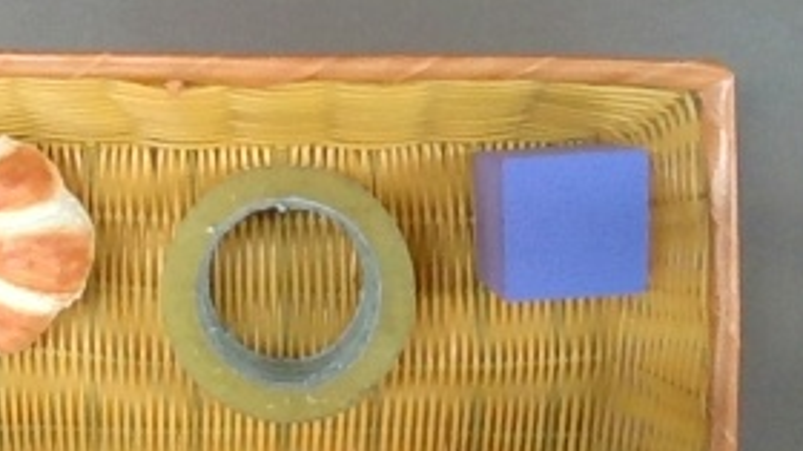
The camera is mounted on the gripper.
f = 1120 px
Prompt: Would the tape at pixel x=273, y=386 go between two walls 60 millimetres apart?
Response: No.

Prompt: camera to the tape at pixel x=273, y=386 distance pls
Say it as you would aloud.
Response: Four hundred eighty-seven millimetres.

